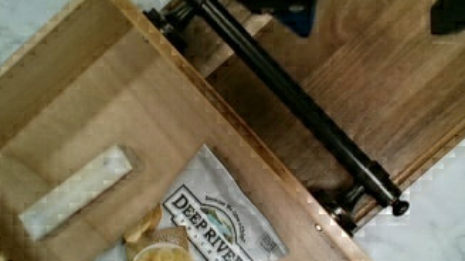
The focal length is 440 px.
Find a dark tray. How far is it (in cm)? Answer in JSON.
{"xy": [404, 82], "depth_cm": 44.7}
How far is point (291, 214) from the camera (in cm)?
43.3
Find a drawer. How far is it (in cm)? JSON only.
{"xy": [121, 118], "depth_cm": 45.3}
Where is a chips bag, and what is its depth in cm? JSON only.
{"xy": [192, 246], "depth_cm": 39.8}
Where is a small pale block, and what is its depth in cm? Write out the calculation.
Location: (78, 196)
Edges: (26, 229), (125, 156)
Size in the image = √((125 − 26)² + (229 − 156)²) = 123 px
Real size ≈ 11.1 cm
Depth = focal length × real size ÷ size in the image = 440 × 11.1 ÷ 123 = 39.7 cm
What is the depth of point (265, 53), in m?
0.39
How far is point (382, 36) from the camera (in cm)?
45.4
